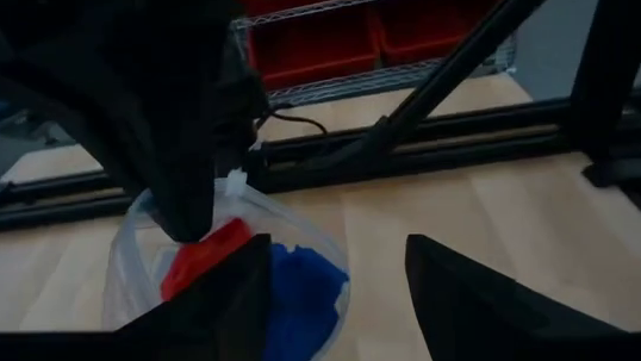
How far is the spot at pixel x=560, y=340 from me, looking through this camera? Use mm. 53 mm
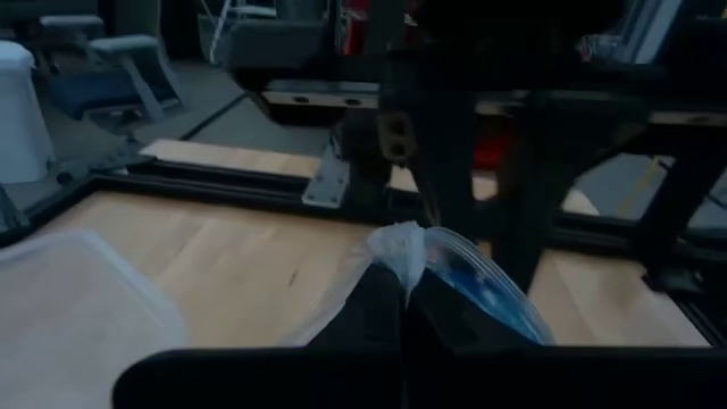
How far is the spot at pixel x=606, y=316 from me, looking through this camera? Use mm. 375 mm
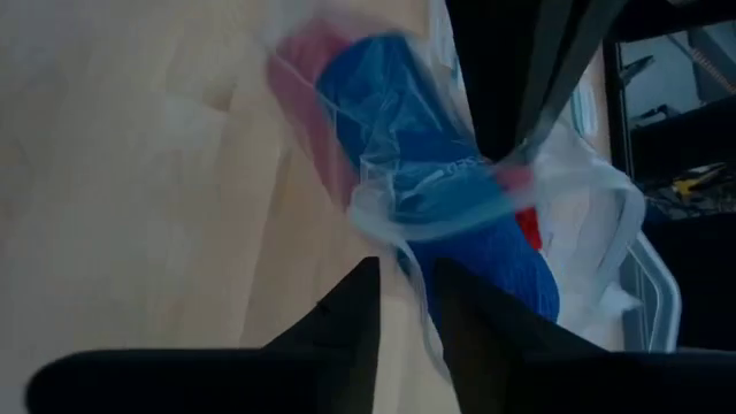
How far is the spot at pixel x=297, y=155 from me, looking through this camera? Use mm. 285 mm
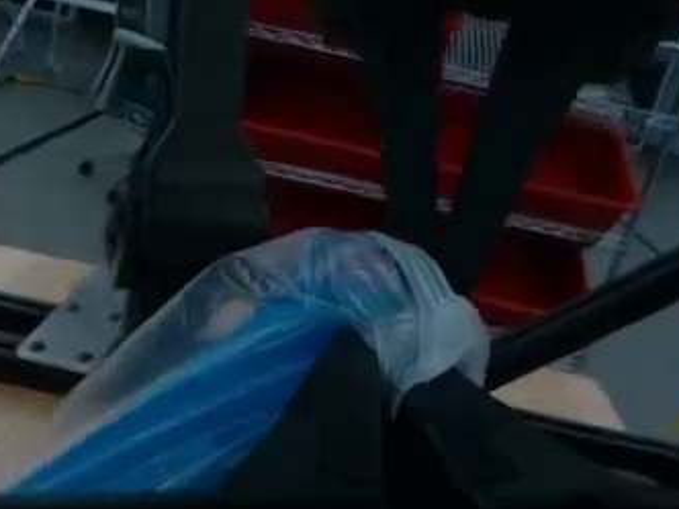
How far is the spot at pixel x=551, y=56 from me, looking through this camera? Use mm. 134 mm
